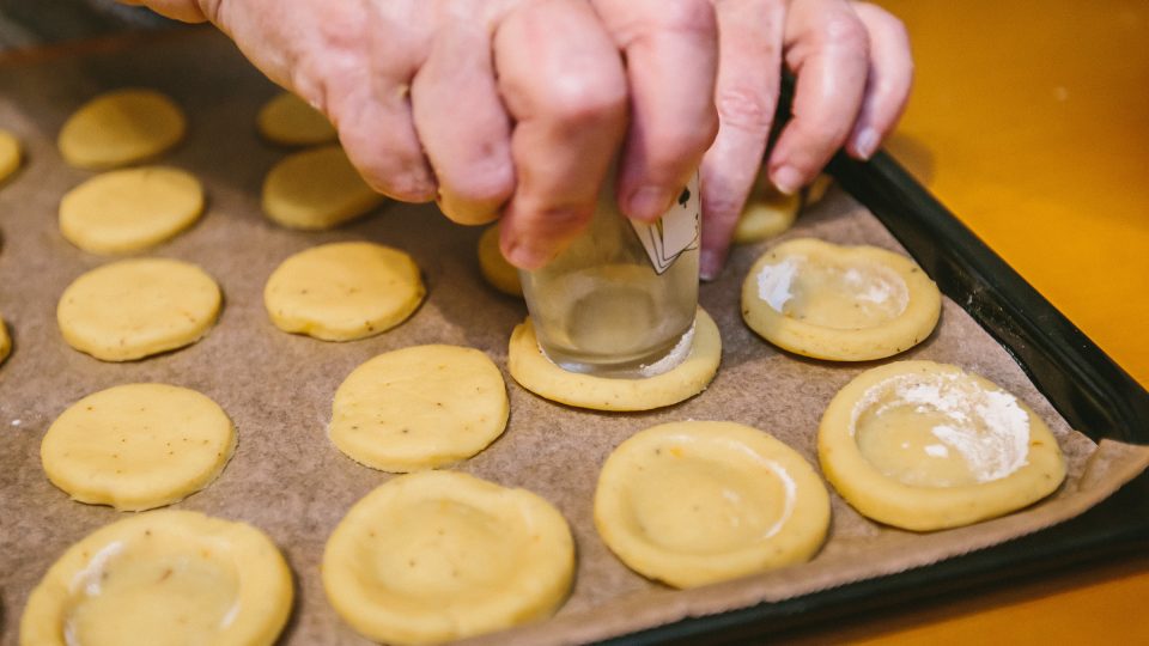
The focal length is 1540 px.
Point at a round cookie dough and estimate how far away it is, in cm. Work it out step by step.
Position in the image: (935, 448)
Edge pixels: (820, 431), (1064, 464)
Size in the image = √((1064 − 820)² + (464 − 431)²) = 246 px
Real size ≈ 6.9 cm
Depth = focal length × real size ÷ size in the image = 1540 × 6.9 ÷ 246 = 43.2 cm
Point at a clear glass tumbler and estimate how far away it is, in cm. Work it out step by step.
Position in the image: (621, 291)
Edge pixels: (557, 363), (698, 197)
Size in the image = √((698 − 557)² + (363 − 197)²) = 218 px
Real size ≈ 6.2 cm
Depth = focal length × real size ÷ size in the image = 1540 × 6.2 ÷ 218 = 43.8 cm
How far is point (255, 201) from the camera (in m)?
0.581
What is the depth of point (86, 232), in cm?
55.5
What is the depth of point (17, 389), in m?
0.491
